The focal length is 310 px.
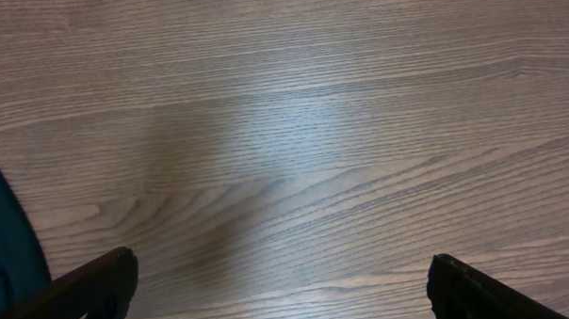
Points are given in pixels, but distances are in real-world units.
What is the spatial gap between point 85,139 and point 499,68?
47.3 cm

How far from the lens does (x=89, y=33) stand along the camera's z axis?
0.303m

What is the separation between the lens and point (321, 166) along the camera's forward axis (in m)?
0.337

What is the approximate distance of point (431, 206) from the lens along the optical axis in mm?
355

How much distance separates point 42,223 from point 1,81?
14.3 centimetres

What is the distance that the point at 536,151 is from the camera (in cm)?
37.4

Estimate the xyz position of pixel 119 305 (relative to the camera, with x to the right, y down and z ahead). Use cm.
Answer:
(-4.7, 4.1, 8.6)

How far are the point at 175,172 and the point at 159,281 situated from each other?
0.373 ft

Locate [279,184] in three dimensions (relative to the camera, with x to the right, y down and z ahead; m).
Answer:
(-0.006, 0.027, 0.330)

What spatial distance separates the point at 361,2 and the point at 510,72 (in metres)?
0.204

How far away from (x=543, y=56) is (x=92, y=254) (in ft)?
1.848

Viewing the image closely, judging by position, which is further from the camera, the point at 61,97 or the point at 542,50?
the point at 542,50

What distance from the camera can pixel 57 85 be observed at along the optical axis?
0.299 m

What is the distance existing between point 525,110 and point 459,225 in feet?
0.541

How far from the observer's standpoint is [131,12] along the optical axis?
1.009ft

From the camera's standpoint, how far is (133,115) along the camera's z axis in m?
0.309

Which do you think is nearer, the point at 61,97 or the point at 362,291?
the point at 61,97

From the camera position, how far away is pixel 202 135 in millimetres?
319

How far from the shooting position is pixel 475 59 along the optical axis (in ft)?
1.184

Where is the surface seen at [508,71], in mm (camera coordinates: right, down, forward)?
(272, -107, 367)
